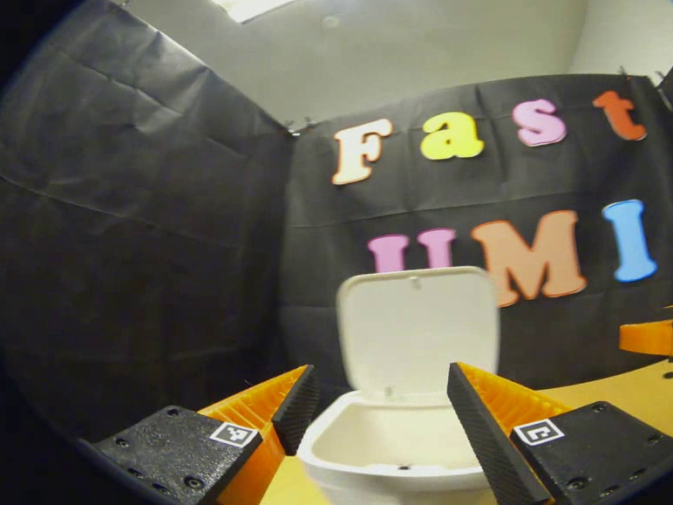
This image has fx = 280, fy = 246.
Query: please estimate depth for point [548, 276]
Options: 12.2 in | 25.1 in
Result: 25.1 in
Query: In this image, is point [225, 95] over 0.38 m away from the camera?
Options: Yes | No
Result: Yes
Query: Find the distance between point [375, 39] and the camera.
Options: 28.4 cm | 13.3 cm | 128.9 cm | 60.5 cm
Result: 128.9 cm
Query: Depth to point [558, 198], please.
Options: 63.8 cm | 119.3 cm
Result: 63.8 cm
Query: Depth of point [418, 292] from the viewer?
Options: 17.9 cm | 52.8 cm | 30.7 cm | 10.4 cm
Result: 30.7 cm
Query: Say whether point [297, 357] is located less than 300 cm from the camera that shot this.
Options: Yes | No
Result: Yes
